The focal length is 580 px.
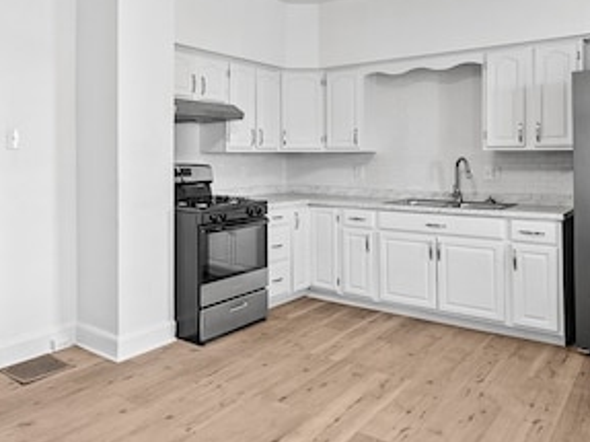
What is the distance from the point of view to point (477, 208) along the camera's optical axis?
15.1 ft

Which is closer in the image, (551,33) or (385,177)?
(551,33)

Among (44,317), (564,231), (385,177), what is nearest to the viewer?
(44,317)

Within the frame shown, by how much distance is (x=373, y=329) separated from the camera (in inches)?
178

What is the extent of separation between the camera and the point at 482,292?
14.9 ft

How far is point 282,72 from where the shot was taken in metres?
5.45

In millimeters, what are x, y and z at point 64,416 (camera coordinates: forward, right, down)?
(2779, -1136, 954)

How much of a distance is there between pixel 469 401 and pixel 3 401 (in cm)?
242

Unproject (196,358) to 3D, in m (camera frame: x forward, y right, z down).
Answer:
(3.68, -0.64, 0.85)

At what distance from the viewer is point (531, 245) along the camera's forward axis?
4381 millimetres

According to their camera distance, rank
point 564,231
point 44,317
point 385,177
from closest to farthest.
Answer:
point 44,317
point 564,231
point 385,177

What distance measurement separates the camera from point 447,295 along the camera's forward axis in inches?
184

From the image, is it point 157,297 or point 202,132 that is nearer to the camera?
point 157,297

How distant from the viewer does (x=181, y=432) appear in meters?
2.73

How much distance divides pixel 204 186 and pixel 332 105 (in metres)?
1.75

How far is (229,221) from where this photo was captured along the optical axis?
4.18 metres

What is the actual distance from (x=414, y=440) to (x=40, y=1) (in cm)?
320

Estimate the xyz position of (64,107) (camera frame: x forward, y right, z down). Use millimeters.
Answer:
(3571, -1524, -745)

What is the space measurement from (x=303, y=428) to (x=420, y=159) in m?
3.14

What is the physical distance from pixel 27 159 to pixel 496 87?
3473mm

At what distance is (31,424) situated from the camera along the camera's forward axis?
267cm

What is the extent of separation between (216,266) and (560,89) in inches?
108
